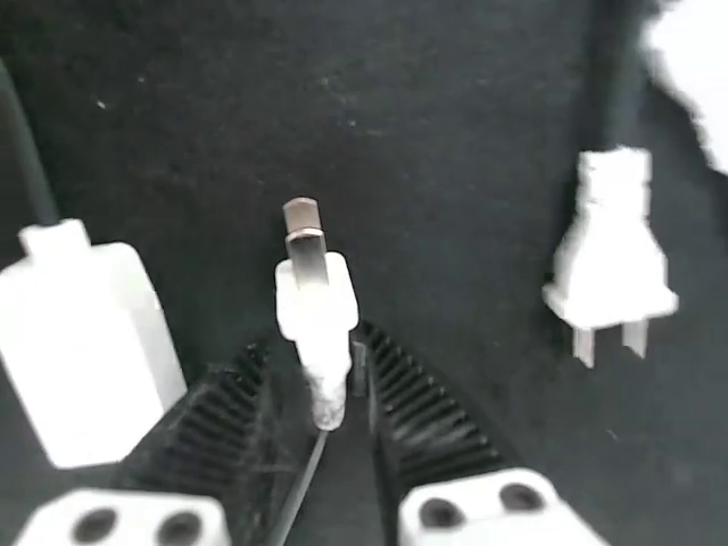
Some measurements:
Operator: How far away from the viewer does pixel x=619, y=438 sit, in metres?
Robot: 0.150 m.
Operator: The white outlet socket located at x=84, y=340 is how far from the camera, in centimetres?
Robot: 10.7 cm.
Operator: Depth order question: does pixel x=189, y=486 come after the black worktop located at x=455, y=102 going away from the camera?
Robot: No.
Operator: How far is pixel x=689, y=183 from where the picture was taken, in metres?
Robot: 0.118 m.
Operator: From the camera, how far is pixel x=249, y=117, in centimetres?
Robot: 10.7 cm.
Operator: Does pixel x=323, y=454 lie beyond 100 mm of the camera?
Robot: Yes.
